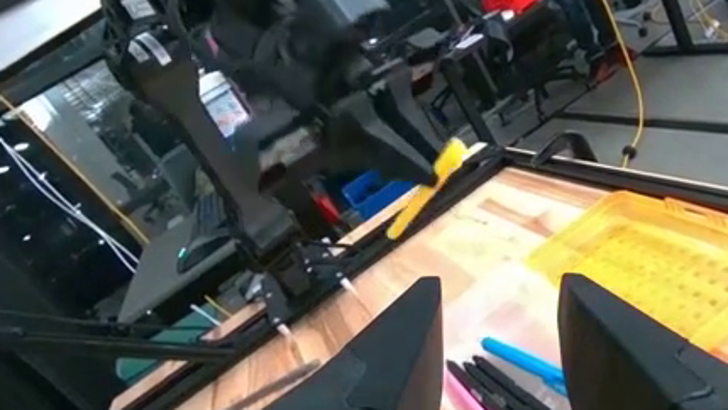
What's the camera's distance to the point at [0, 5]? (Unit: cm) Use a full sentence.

In camera coordinates, the point at [0, 5] has a depth of 307 centimeters.

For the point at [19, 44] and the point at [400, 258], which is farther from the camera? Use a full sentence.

For the point at [19, 44] versus the point at [400, 258], the deeper object is the point at [19, 44].

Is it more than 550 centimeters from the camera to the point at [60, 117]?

no

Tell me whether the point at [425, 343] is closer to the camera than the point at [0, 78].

yes

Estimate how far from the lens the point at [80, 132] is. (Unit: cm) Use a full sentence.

Seen from the camera, the point at [80, 132] lies at a depth of 341 centimeters.

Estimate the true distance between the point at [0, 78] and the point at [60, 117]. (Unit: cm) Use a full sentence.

The point at [0, 78] and the point at [60, 117] are 32 centimeters apart.

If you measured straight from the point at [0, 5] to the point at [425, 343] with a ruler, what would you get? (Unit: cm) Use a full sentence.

A string stretched from the point at [0, 5] to the point at [425, 343] would measure 366 centimeters.

